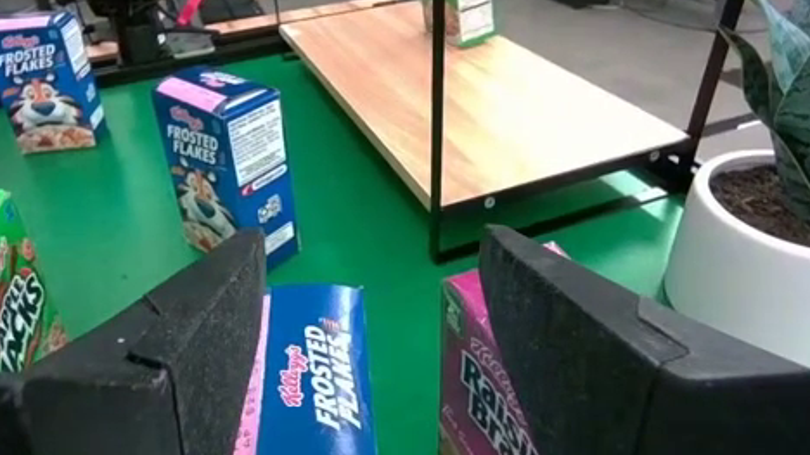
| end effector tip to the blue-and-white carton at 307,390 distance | 5.3 cm. |
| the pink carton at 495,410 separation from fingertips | 9.0 cm. |
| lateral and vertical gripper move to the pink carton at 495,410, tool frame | Right: 3.8 cm and down: 7.3 cm. |
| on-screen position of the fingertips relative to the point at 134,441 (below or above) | Above. |
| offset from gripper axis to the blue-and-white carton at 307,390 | Left: 1.7 cm and down: 4.8 cm. |
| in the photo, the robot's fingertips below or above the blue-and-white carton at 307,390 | Above. |
